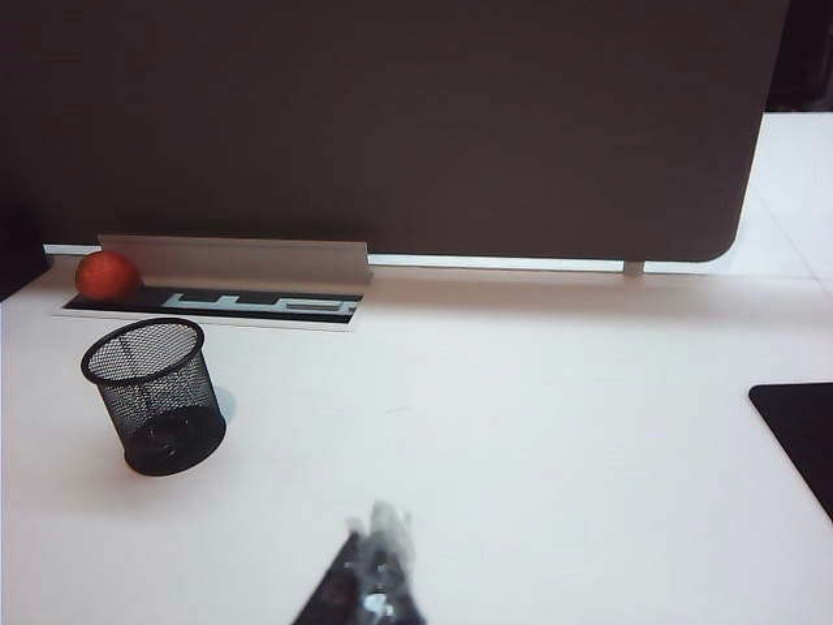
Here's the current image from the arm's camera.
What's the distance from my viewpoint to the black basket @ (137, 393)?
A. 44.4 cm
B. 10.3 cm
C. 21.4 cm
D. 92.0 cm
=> A. 44.4 cm
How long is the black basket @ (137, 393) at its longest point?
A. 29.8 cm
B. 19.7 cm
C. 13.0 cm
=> C. 13.0 cm
